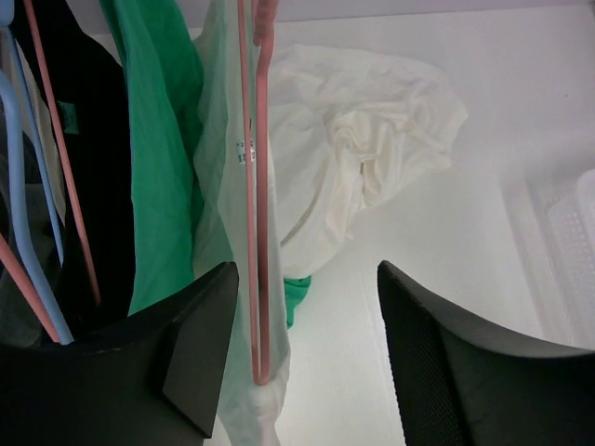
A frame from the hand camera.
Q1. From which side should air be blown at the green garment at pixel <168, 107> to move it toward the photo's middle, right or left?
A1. Left

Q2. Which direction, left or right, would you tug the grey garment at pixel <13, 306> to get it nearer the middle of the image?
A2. Right

